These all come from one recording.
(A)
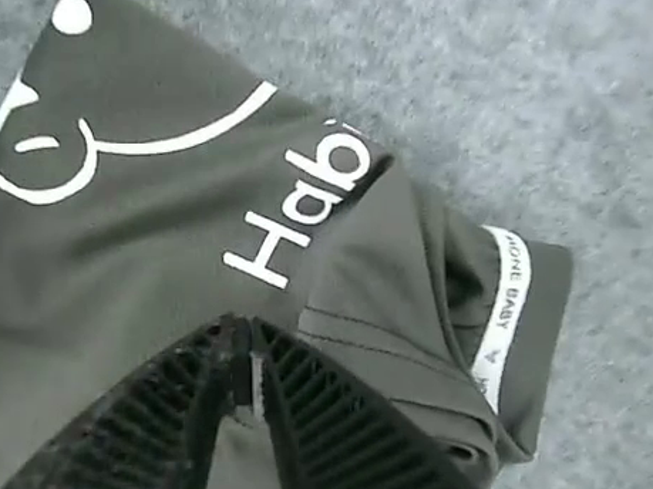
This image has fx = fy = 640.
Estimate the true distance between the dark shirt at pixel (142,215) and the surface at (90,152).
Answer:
0.8 inches
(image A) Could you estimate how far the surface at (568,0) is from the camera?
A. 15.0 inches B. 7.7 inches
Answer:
B
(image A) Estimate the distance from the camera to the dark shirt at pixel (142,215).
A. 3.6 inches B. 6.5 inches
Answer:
B
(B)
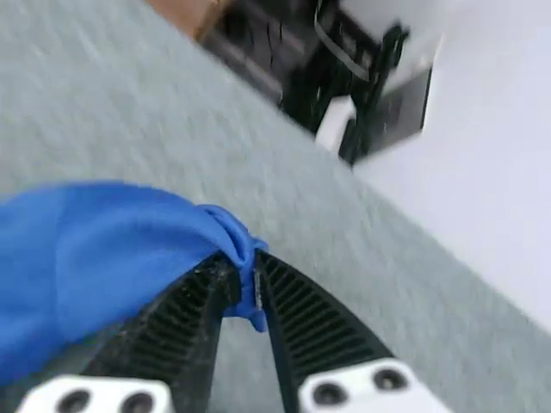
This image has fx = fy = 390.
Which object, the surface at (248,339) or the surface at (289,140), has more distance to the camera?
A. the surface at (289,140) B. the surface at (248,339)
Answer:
A
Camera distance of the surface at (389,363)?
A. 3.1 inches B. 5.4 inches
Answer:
A
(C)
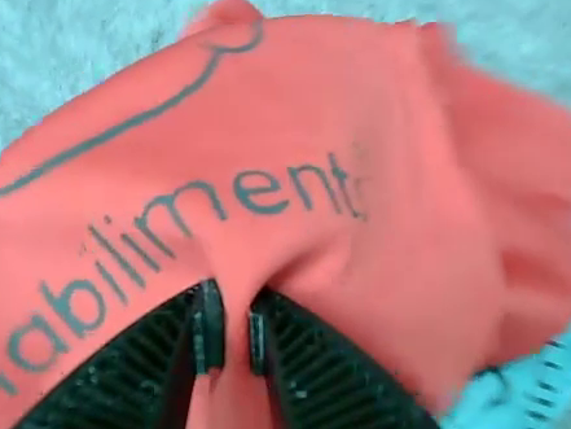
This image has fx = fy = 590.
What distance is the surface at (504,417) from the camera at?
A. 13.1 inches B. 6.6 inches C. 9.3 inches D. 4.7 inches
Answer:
C
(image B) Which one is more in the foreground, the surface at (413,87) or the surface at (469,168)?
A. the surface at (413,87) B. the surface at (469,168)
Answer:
B
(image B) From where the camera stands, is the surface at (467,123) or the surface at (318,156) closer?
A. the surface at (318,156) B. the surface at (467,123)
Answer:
A
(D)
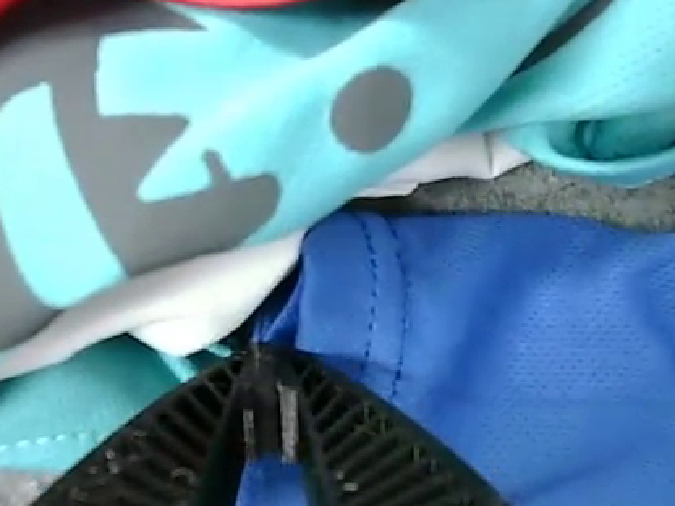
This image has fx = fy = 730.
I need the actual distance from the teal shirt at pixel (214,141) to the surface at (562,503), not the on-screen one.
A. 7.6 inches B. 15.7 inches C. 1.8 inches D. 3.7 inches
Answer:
D
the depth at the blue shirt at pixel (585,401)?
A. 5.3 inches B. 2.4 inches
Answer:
A
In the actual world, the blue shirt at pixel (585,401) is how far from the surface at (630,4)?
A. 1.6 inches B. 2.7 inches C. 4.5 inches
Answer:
B
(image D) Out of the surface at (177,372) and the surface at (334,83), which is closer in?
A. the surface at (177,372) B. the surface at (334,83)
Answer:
B
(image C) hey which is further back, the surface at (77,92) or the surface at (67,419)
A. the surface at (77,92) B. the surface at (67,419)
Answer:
A
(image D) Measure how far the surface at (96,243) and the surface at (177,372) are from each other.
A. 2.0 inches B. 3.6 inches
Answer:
A
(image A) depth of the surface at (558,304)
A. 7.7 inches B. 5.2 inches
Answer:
A
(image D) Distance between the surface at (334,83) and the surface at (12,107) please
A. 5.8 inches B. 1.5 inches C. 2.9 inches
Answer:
B
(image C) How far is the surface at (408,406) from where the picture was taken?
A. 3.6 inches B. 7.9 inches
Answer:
A
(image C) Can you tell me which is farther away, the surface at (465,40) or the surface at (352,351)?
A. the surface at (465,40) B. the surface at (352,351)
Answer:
A
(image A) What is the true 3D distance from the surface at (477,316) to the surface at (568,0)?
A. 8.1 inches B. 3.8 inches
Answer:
B
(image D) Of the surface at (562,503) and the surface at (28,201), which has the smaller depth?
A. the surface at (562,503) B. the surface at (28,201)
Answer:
B
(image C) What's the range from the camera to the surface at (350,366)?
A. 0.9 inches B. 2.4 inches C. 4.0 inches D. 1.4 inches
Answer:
C
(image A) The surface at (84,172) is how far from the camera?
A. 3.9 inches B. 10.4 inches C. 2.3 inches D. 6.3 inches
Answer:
D
